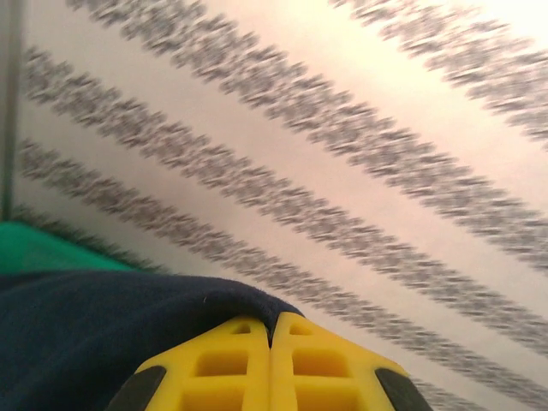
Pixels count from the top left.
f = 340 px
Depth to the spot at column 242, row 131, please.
The spot at column 242, row 131 sits about 41.8 cm away.

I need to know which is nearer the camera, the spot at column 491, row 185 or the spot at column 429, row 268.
It looks like the spot at column 491, row 185 is nearer.

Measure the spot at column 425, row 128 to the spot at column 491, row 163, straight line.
~9.8 cm

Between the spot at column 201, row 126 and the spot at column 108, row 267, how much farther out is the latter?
Around 11.7 cm, I think.

